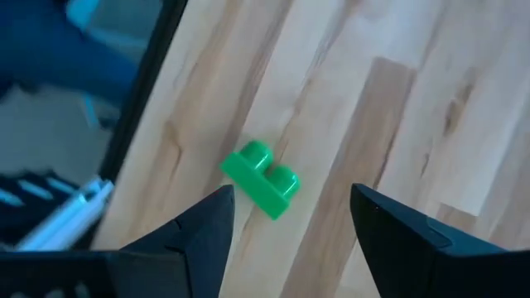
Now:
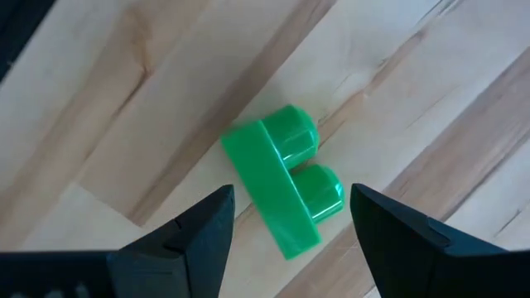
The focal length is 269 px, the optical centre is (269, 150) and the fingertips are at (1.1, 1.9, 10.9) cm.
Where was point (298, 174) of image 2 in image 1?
[269, 174]
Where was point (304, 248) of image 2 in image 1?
[281, 212]
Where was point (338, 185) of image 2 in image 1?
[293, 174]
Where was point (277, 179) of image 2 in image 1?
[254, 177]
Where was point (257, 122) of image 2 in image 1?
[235, 152]
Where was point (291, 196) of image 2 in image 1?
[265, 186]
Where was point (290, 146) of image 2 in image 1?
[256, 158]
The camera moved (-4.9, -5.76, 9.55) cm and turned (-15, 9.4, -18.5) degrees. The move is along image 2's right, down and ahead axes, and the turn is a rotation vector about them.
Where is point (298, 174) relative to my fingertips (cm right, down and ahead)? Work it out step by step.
Same point in image 1: (269, 174)
Lens distortion: small
With the camera's turn undone = (269, 174) rotated by (15, -9.4, 18.5) degrees = (228, 95)
Disparity in y = 95 - 174 = -79 px
Pixels from centre = 95 - 150 = -55 px
Depth = (focal length * move down - pixels from centre * move ahead) / disparity = (269 * (-5.76) - (-55) * 9.55) / (-79) = (-1549.44 - (-525.25)) / (-79) = -1024.19 / (-79) = 13.0 cm
Right of the camera = (x - centre x) * depth / focal length = (298 - 269) * 13.0 / 269 = 1.4 cm
Down from the camera = (y - centre y) * depth / focal length = (174 - 150) * 13.0 / 269 = 1.2 cm
Offset = (right, down, depth) - fingertips = (1.4, 1.2, 13.0) - (1.1, 1.9, 10.9) = (0.3, -0.7, 2.1) cm
Between the fingers? no
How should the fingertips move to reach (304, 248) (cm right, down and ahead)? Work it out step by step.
Same point in image 1: (281, 212)
Lens distortion: small
With the camera's turn undone = (281, 212) rotated by (15, -9.4, 18.5) degrees = (229, 135)
Disparity in y = 135 - 248 = -113 px
Pixels from centre = 135 - 150 = -15 px
Depth = (focal length * move down - pixels from centre * move ahead) / disparity = (269 * (-5.76) - (-15) * 9.55) / (-113) = (-1549.44 - (-143.25)) / (-113) = -1406.19 / (-113) = 12.4 cm
Right of the camera = (x - centre x) * depth / focal length = (304 - 269) * 12.4 / 269 = 1.6 cm
Down from the camera = (y - centre y) * depth / focal length = (248 - 150) * 12.4 / 269 = 4.5 cm
Offset = (right, down, depth) - fingertips = (1.6, 4.5, 12.4) - (1.1, 1.9, 10.9) = (0.5, 2.6, 1.5) cm
Between the fingers? no
